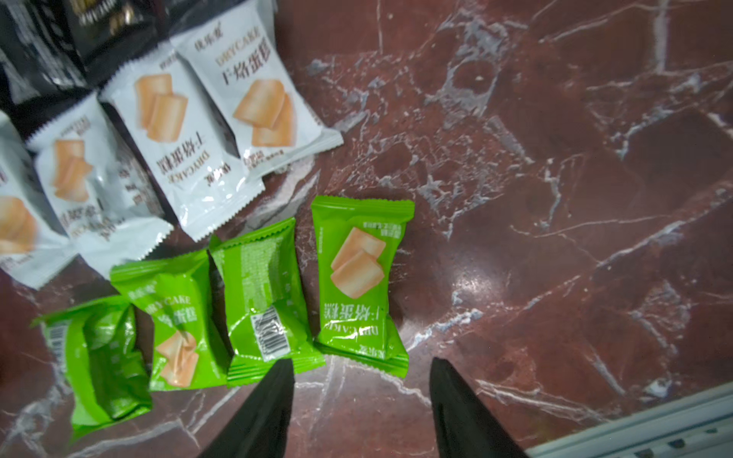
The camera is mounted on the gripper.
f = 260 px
Find the gripper displacement, left-right and up-down in the camera view, that aligns it with the black packet seen at column 103, row 32. Measure in mm. Shift it 132 mm to the left and 112 mm up.
gripper pushed 20 mm where it points... still short of the green cookie packet seen at column 87, row 333? (Y/N) Y
left or right of the gripper, the green cookie packet seen at column 87, row 333? Left for the green cookie packet seen at column 87, row 333.
How far from the camera would you say the black packet seen at column 103, row 32 is in mm? 131 mm from the camera.
